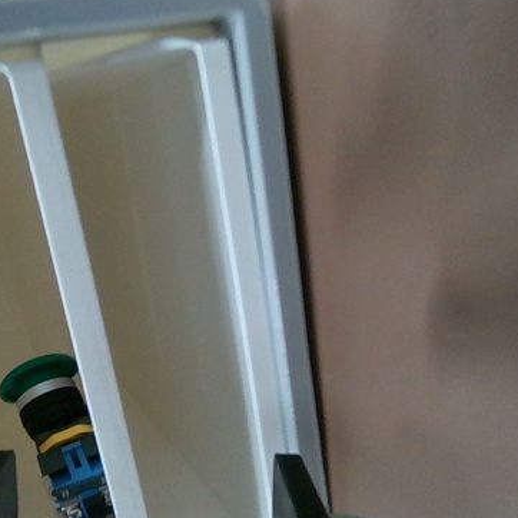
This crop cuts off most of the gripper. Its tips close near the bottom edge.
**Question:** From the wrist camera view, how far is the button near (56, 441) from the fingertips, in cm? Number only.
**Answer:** 8.4

